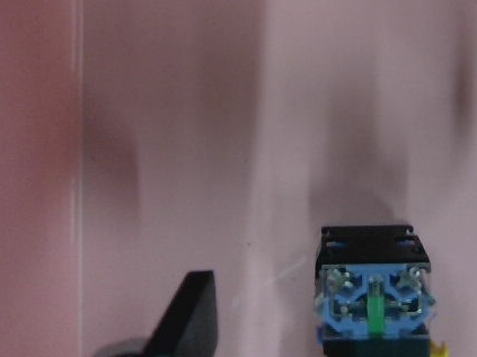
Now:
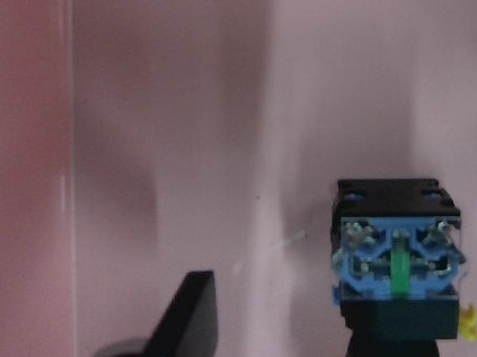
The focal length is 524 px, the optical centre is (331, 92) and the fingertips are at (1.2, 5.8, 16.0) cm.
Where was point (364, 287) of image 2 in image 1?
[344, 328]
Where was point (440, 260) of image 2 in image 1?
[412, 302]
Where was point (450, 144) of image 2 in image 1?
[422, 194]
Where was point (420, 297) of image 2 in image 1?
[394, 337]
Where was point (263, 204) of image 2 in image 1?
[254, 248]
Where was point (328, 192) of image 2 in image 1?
[313, 237]
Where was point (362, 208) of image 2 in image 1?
[341, 256]
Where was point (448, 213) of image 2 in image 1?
[418, 259]
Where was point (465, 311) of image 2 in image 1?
[437, 348]
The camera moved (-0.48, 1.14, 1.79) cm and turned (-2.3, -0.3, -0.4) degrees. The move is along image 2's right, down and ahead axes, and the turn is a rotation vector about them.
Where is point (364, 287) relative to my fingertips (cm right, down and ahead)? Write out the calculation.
Same point in image 1: (344, 328)
Lens distortion: small
Without the rotation = (344, 328) rotated by (2.3, 0.3, 0.4) degrees = (345, 303)
Shift in x = 345 - 364 = -19 px
Pixels from centre = 345 - 331 = 14 px
Depth = (focal length · move right - pixels from centre · move ahead) / shift = (524 · (-0.48) - 14 · 1.79) / (-19) = (-251.52 - 25.06) / (-19) = -276.58 / (-19) = 14.6 cm
Right of the camera = (x - centre x) · depth / focal length = (364 - 331) · 14.6 / 524 = 0.9 cm
Down from the camera = (y - centre y) · depth / focal length = (287 - 92) · 14.6 / 524 = 5.4 cm
From the fingertips = (right, down, depth) - fingertips = (0.9, 5.4, 14.6) - (1.2, 5.8, 16.0) = (-0.3, -0.4, -1.4) cm
Would closing now pinch that exact spot? yes
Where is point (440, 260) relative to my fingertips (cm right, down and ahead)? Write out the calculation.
Same point in image 1: (412, 302)
Lens distortion: small
Without the rotation = (412, 302) rotated by (2.3, 0.3, 0.4) degrees = (412, 279)
Shift in x = 412 - 440 = -28 px
Pixels from centre = 412 - 331 = 81 px
Depth = (focal length · move right - pixels from centre · move ahead) / shift = (524 · (-0.48) - 81 · 1.79) / (-28) = (-251.52 - 144.99) / (-28) = -396.51 / (-28) = 14.2 cm
Right of the camera = (x - centre x) · depth / focal length = (440 - 331) · 14.2 / 524 = 3.0 cm
Down from the camera = (y - centre y) · depth / focal length = (260 - 92) · 14.2 / 524 = 4.6 cm
From the fingertips = (right, down, depth) - fingertips = (3.0, 4.6, 14.2) - (1.2, 5.8, 16.0) = (1.8, -1.2, -1.8) cm
Would closing now pinch that exact spot? maybe
